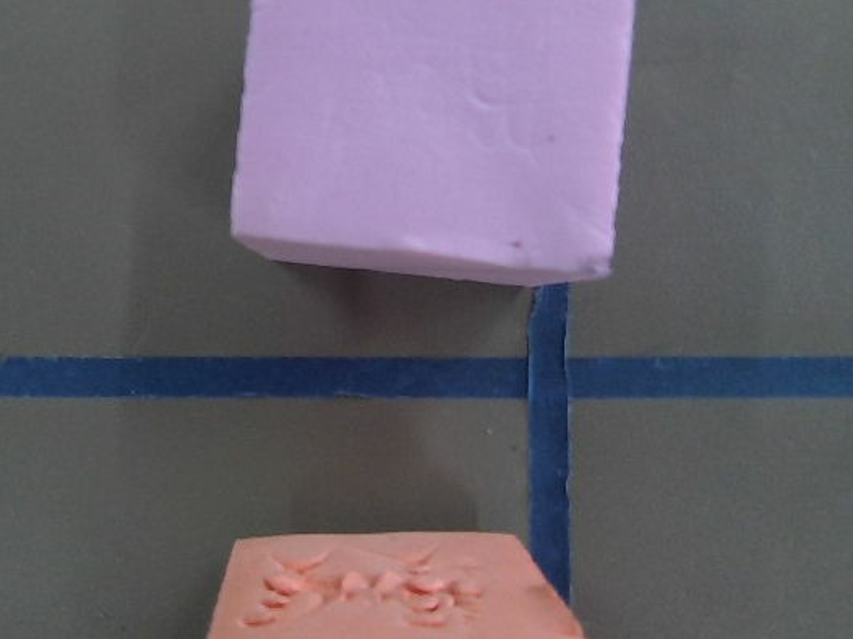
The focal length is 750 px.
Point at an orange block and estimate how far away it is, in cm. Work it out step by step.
Pixel: (393, 607)
Endpoints: (216, 606), (566, 606)
Apparent size = 566 - 216 = 350 px
Real size ≈ 5.9 cm
Distance = focal length × real size / apparent size = 750 × 5.9 / 350 = 12.6 cm
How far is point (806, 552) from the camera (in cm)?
18.0
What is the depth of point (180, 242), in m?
0.184
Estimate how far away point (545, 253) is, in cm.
12.3
